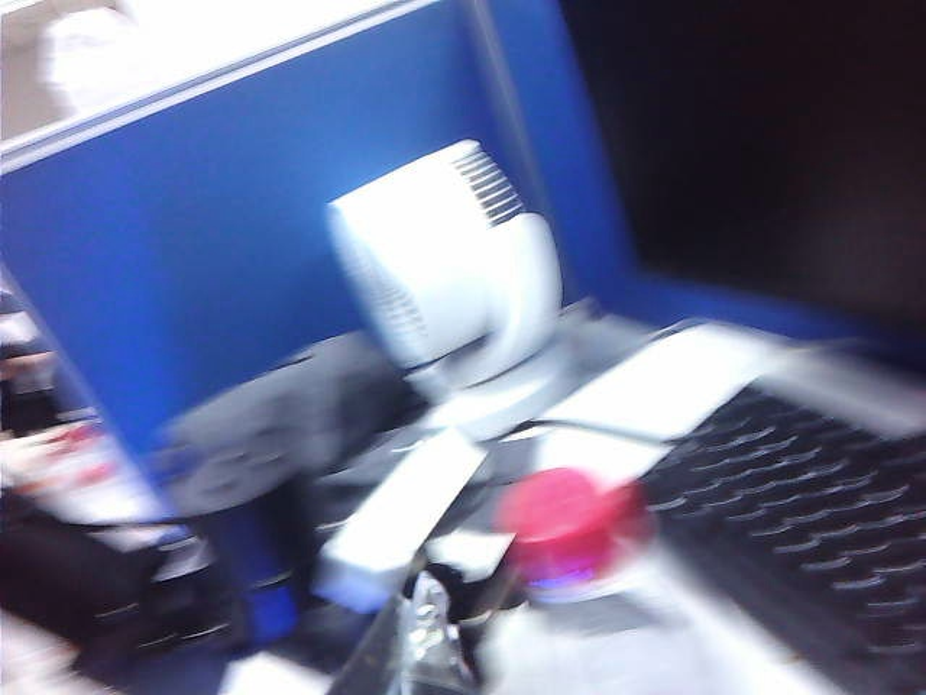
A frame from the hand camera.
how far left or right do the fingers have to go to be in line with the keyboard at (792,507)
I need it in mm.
190 millimetres to the right.
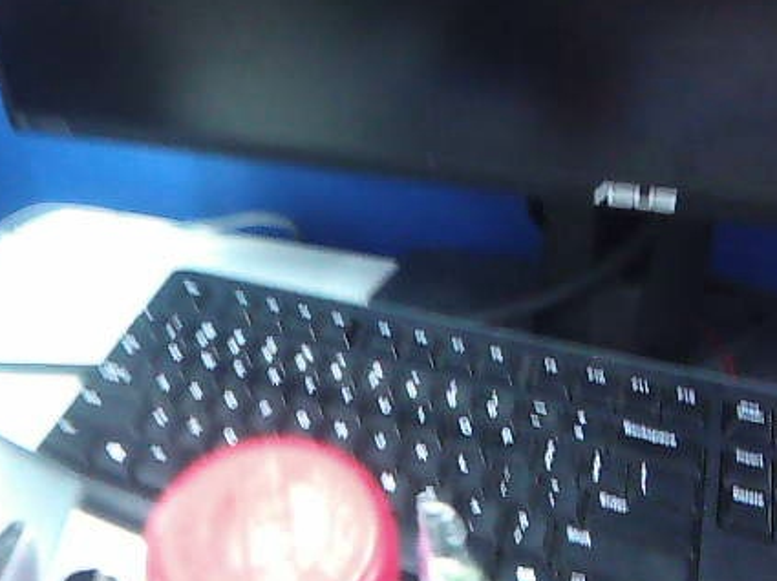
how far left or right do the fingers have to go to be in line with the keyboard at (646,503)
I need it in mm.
142 millimetres to the right.
